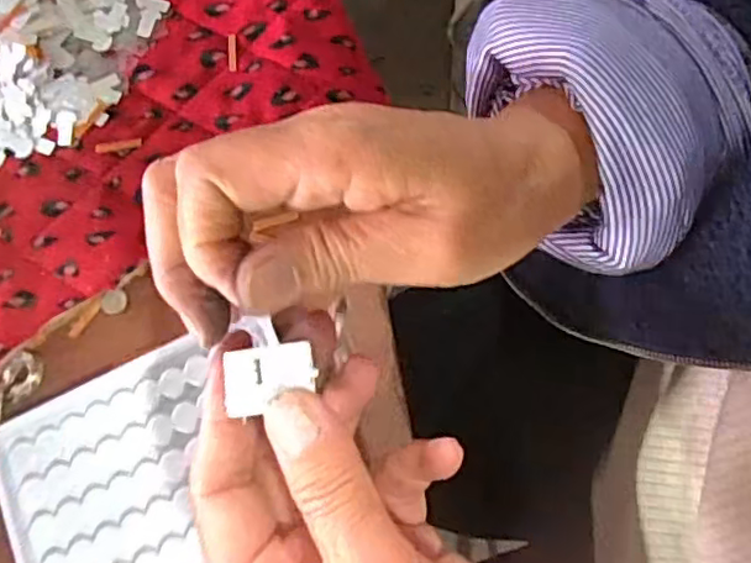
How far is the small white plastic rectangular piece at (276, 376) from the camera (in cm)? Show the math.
Opposite edges: (223, 376), (318, 376)
Physical size ≈ 2.9 cm
Size in pixels = 318 - 223 = 95 px
Focal length ≈ 720 px
Distance from the camera = focal length × physical size / size in pixels = 720 × 2.9 / 95 = 22.0 cm
